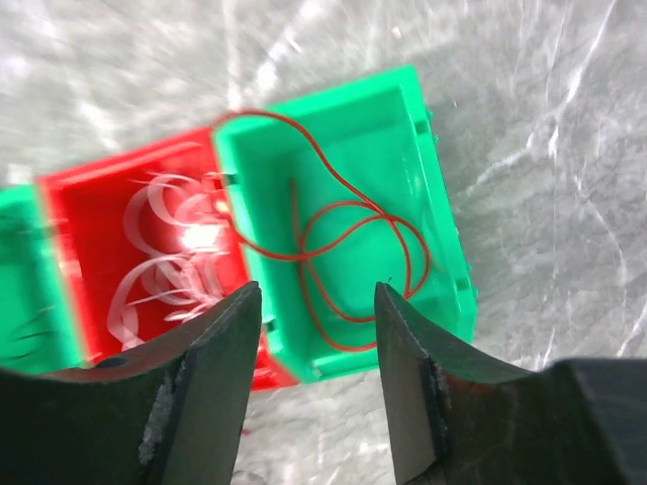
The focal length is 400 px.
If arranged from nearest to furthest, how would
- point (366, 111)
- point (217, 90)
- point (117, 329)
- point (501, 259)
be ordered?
1. point (366, 111)
2. point (117, 329)
3. point (501, 259)
4. point (217, 90)

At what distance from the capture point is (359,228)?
11.79 inches

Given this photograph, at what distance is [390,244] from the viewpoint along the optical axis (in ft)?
0.97

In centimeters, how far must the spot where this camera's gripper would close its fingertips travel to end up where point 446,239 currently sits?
9.9

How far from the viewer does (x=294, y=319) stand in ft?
0.86

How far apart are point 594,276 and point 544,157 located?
9.3 centimetres

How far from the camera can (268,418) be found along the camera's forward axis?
32.3cm

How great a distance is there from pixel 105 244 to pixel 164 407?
25.5cm

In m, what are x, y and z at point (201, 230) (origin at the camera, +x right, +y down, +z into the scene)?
(-0.097, -0.007, 0.299)

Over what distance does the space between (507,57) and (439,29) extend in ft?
0.17

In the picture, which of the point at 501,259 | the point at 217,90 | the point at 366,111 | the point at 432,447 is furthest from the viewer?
the point at 217,90

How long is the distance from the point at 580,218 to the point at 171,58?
333mm

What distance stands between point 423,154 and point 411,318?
0.439ft

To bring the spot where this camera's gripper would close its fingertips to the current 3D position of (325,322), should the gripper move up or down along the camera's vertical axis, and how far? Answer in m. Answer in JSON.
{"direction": "down", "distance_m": 0.045}

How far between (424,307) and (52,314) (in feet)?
1.03

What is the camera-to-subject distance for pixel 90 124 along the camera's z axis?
1.072ft

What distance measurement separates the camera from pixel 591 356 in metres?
0.29

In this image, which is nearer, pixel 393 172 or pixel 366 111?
pixel 366 111

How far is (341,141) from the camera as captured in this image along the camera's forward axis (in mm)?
297

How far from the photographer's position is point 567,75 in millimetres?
275

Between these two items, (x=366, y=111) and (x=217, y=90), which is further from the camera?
(x=217, y=90)

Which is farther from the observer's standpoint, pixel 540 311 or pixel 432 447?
pixel 540 311

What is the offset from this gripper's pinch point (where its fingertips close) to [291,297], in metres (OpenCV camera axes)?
(-0.022, 0.020, 0.122)

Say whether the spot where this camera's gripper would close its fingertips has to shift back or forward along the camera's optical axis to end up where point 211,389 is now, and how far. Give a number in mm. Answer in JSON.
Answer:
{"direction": "back", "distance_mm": 61}

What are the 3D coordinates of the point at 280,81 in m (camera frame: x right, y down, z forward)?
(-0.039, -0.122, 0.303)

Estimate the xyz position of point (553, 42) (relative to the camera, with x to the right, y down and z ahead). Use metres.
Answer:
(0.156, -0.139, 0.275)

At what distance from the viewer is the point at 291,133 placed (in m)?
0.25
